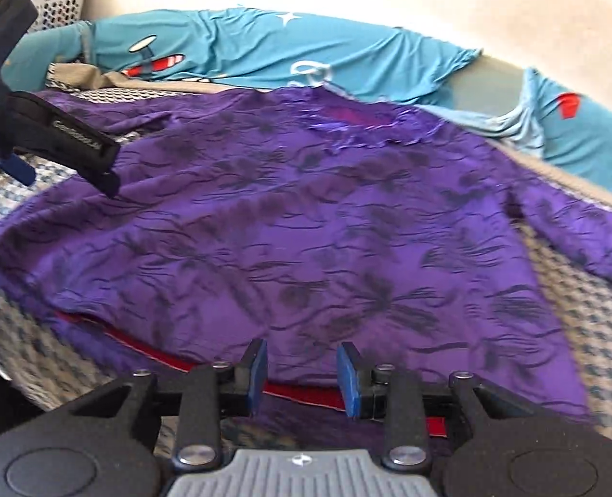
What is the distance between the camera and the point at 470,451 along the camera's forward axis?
0.173 feet

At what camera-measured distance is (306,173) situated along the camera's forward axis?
1.221 feet

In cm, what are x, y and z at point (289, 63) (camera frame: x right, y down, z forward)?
(-2.9, -33.4, 59.0)

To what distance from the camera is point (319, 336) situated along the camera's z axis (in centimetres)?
20.1

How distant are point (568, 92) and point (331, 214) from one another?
0.551m

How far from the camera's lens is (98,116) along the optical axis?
16.53 inches

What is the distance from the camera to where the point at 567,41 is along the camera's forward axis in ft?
1.543

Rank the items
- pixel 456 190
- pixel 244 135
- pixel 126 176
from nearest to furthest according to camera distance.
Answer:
pixel 126 176, pixel 456 190, pixel 244 135

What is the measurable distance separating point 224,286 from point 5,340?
0.707ft

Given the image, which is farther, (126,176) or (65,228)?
(126,176)

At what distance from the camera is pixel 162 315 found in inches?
7.98

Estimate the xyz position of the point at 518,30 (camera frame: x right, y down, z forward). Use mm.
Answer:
(402, -418, 501)

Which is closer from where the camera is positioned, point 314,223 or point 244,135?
point 314,223

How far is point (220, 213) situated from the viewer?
284 mm

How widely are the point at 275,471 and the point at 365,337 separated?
156 millimetres

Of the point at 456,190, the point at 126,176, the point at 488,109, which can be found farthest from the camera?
the point at 488,109

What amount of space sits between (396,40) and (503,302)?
497mm

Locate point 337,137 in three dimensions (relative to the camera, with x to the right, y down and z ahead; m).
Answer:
(0.041, -0.142, 0.447)

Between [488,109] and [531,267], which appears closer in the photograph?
[531,267]

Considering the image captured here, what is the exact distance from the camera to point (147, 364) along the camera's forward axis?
18.6 cm

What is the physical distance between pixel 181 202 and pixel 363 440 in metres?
0.239

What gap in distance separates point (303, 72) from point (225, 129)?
0.233 metres

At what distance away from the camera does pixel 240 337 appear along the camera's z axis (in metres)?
0.198
